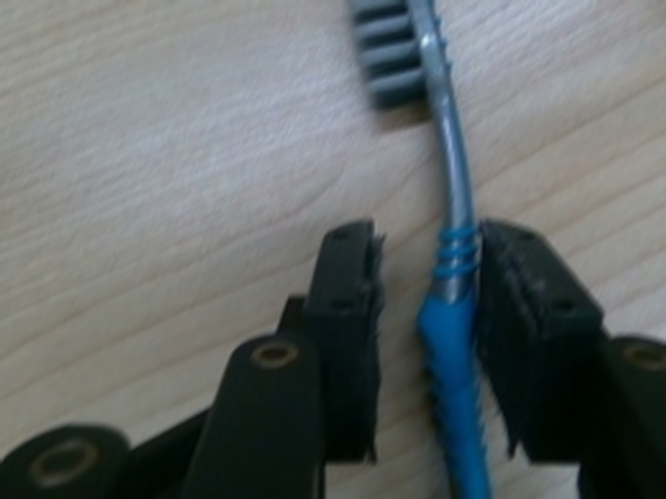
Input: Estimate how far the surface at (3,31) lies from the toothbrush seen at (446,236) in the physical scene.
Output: 4.3 in
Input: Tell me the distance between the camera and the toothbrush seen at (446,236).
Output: Looks like 3.6 in.
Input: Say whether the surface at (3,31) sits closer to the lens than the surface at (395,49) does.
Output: no
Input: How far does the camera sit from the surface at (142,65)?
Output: The depth is 4.9 in.
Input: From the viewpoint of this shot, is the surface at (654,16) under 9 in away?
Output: yes
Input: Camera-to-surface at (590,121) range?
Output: It's roughly 4.4 in from the lens.
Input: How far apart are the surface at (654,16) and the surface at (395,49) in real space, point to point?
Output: Estimated: 2.2 in.
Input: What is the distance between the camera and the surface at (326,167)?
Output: 4.6 in from the camera.
